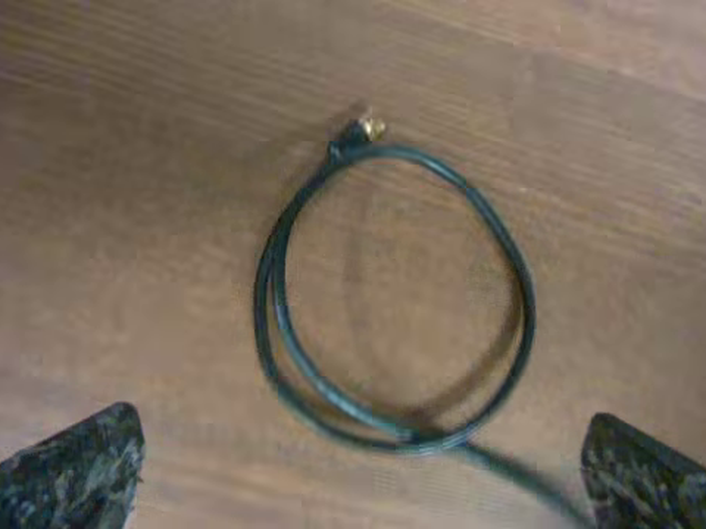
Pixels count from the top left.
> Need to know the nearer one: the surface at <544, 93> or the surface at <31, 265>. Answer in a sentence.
The surface at <31, 265> is closest.
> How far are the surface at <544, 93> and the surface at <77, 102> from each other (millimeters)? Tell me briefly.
Around 247 mm, point to point.
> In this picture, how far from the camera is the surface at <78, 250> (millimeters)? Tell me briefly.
Roughly 227 mm from the viewpoint.
